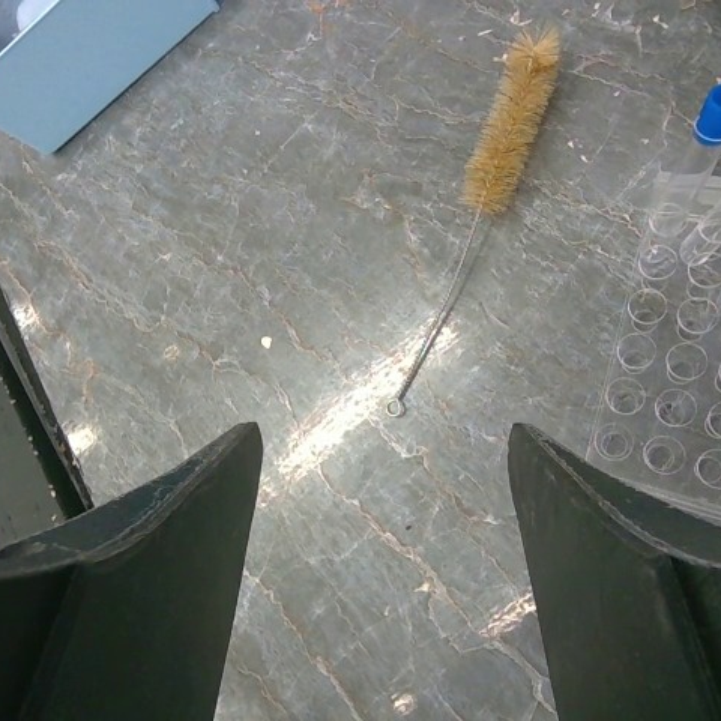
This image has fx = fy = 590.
which way would the blue bin seen at [54, 74] have to go, left or right, to be in the middle of the frame horizontally? right
Is the brush seen at [499, 161] to the right or left of the gripper in the image? right
